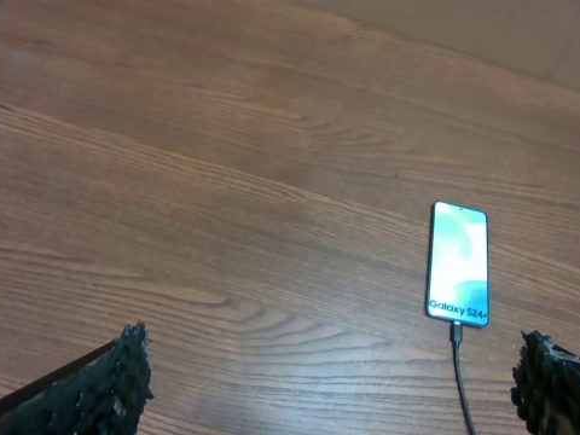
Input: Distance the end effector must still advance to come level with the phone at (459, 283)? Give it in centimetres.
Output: 32.0 cm
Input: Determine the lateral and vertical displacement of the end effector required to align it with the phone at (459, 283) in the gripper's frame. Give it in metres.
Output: Right: 0.146 m and down: 0.207 m
